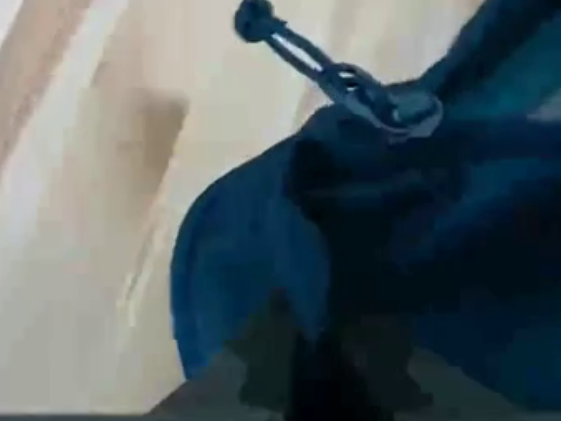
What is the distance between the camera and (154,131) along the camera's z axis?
0.240 meters

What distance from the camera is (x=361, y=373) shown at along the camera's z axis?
0.070m

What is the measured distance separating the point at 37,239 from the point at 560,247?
0.635 ft

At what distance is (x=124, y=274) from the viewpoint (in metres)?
0.220

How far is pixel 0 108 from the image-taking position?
0.237 metres

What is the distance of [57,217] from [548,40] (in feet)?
0.646

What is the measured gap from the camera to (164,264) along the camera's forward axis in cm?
22.2

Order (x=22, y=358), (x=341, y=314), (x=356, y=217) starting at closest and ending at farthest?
(x=341, y=314) → (x=356, y=217) → (x=22, y=358)

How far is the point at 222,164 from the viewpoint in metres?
0.238

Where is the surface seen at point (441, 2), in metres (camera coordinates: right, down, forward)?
(0.080, -0.104, 0.272)

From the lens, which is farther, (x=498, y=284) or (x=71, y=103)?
(x=71, y=103)

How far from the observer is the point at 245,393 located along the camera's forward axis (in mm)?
62

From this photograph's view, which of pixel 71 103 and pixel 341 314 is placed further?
pixel 71 103

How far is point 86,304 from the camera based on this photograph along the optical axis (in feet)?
0.706

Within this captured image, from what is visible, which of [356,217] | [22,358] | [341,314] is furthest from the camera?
[22,358]

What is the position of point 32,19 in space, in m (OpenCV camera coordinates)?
(-0.120, -0.093, 0.251)

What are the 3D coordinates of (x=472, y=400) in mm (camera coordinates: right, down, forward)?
(22, 21, 62)

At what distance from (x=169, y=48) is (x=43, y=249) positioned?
10.9cm

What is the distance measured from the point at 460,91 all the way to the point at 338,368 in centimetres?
11.6

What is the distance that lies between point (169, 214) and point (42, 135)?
0.228 feet

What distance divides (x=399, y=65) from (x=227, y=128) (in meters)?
0.089

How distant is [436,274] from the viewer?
149 millimetres
